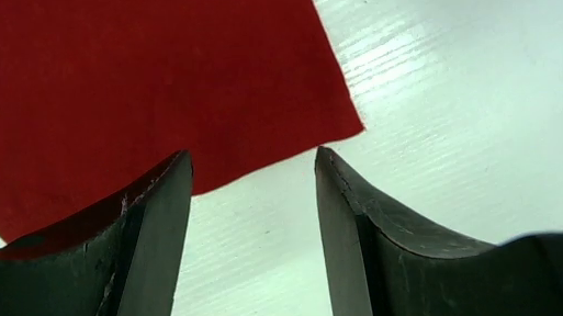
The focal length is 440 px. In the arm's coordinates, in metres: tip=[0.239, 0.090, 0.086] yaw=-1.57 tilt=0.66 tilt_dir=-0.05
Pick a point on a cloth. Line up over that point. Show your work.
Cloth: at (116, 17)
Where the gripper would land: (253, 118)
Gap right in the image ≈ -0.060 m
Gap up in the image ≈ 0.049 m
Image right, in the arm's axes = (cos(yaw), sin(yaw)) = (cos(-1.57), sin(-1.57)) = (0.001, -1.000)
Image up, in the arm's axes = (-sin(yaw), cos(yaw)) = (1.000, 0.001)
Move = gap right × image right + gap up × image up = -0.060 × (0.001, -1.000) + 0.049 × (1.000, 0.001) = (0.049, 0.060) m
Target = tip + move = (0.239, 0.090) + (0.049, 0.060) = (0.288, 0.150) m
Distance to move = √(0.049² + 0.060²) = 0.077 m
Lined up before moving (within 0.02 m)? 0.077 ≥ 0.02, so no
